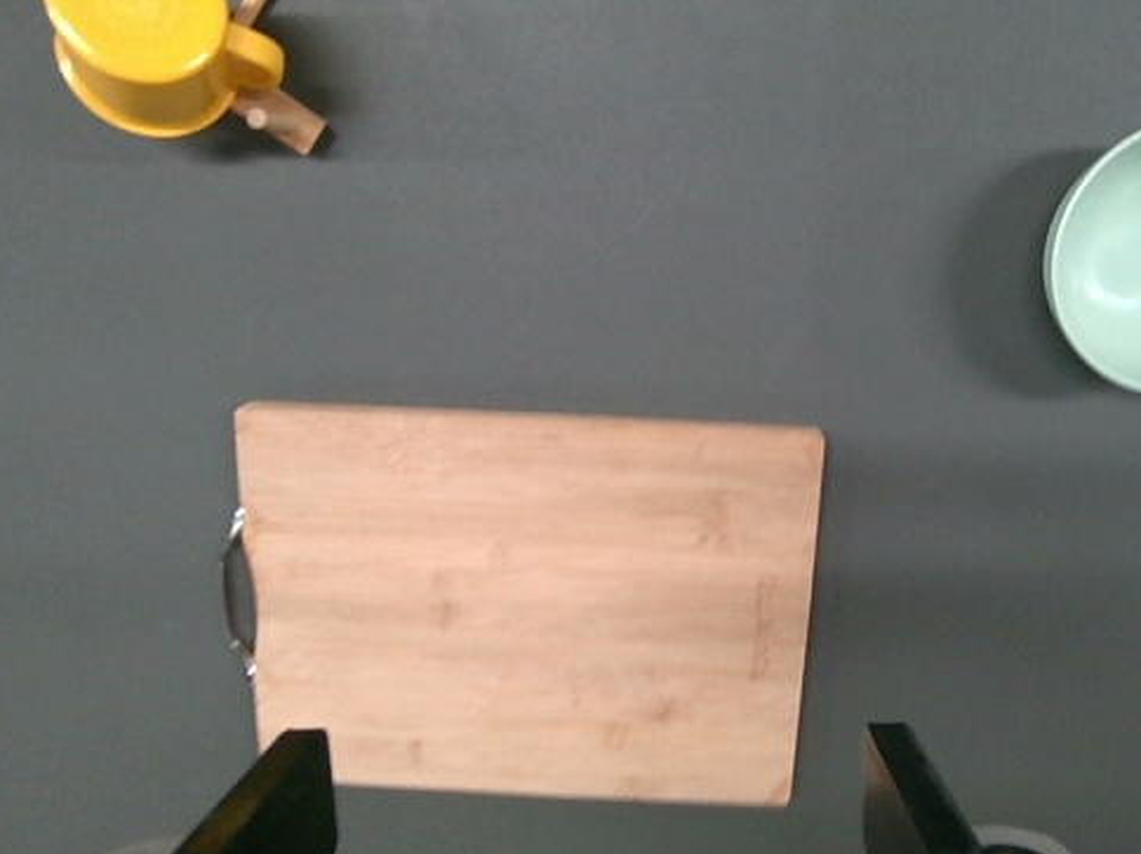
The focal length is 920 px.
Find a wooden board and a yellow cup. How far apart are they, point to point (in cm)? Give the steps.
Wooden board: at (523, 605), depth ≈ 53.3 cm
Yellow cup: at (151, 52), depth ≈ 37.7 cm
Difference across the image ≈ 29.1 cm
Depth difference = 53.3 - 37.7 = 15.6 cm
Distance = √(difference across the image² + depth difference²) = √(29.1² + 15.6²) = 33.0 cm
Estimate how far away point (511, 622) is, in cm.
53.6
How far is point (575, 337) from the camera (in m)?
0.506
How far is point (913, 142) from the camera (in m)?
0.479
